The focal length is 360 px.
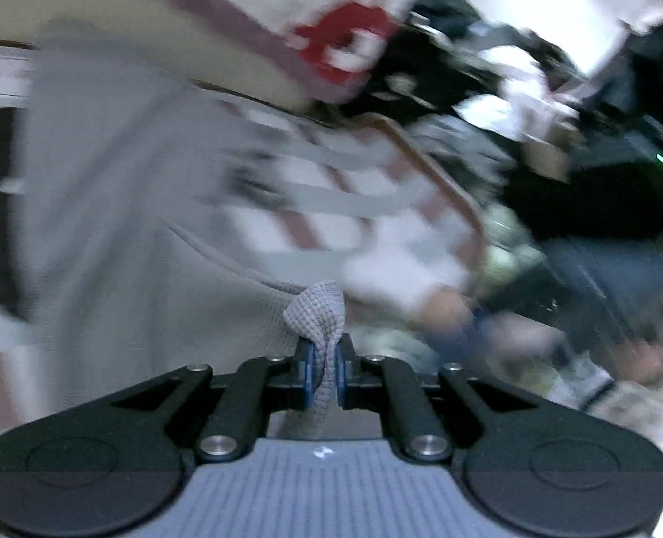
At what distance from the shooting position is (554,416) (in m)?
0.06

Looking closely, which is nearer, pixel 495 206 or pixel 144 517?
pixel 144 517

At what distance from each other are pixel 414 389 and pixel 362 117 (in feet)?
2.59

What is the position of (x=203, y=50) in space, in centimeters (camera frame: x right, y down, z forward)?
(-20.7, -36.1, 47.9)

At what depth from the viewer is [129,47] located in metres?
0.40

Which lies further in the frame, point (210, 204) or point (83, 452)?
point (210, 204)

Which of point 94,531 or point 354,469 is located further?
point 354,469

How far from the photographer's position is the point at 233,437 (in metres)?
0.06

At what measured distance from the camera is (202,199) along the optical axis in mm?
384

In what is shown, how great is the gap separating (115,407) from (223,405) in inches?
1.03

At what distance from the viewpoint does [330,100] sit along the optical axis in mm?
693

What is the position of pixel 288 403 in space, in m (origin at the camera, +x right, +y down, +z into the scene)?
(-0.012, 0.039, 0.097)

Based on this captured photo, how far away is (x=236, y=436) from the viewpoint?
65 mm

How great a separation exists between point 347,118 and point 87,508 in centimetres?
86.6

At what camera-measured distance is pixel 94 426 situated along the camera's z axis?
5.8cm

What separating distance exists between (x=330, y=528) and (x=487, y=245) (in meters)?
0.67

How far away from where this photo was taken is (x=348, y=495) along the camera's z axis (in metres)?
0.05

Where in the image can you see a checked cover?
(312,202)
